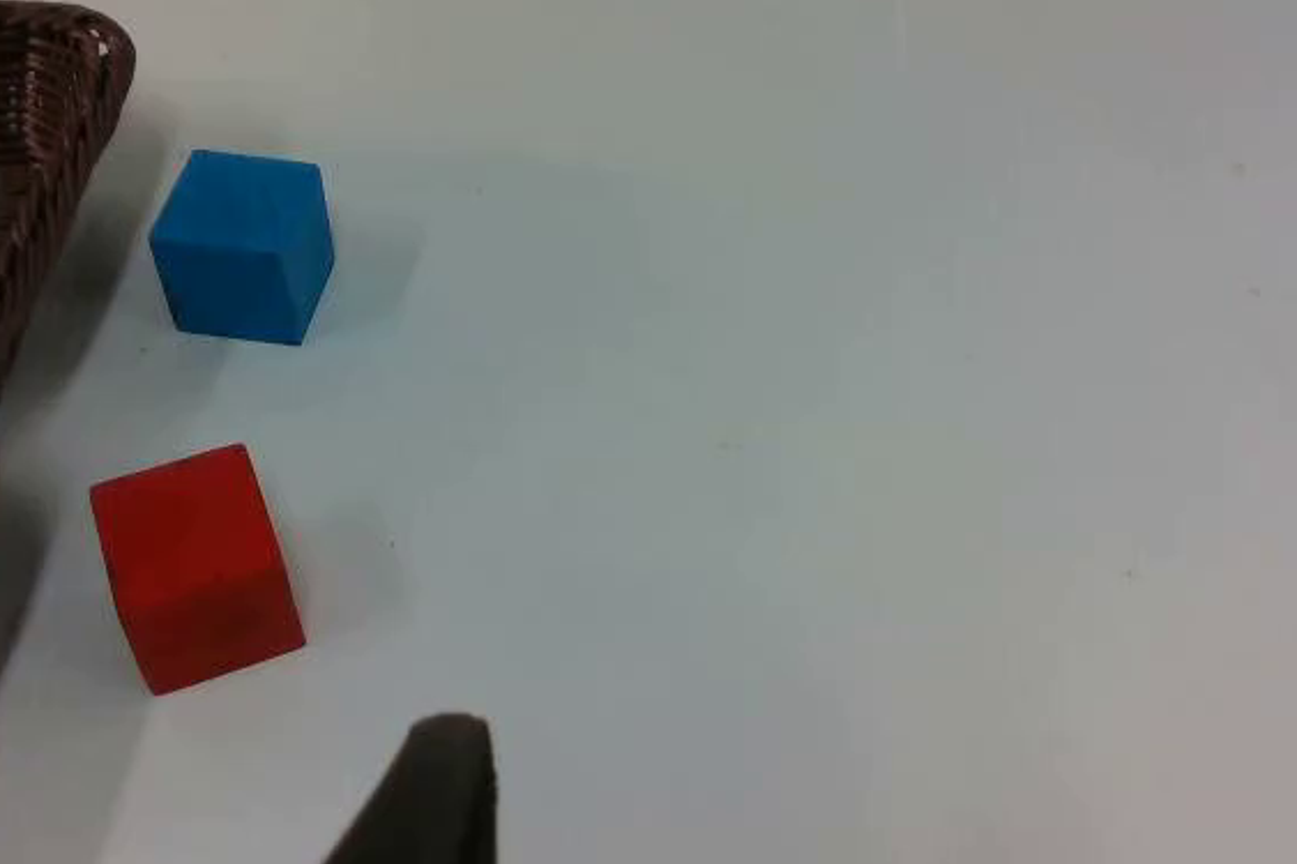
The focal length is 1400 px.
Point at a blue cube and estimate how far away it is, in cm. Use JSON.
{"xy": [240, 236], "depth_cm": 49.3}
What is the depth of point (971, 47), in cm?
63.9
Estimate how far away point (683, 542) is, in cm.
46.3
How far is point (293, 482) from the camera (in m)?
0.482
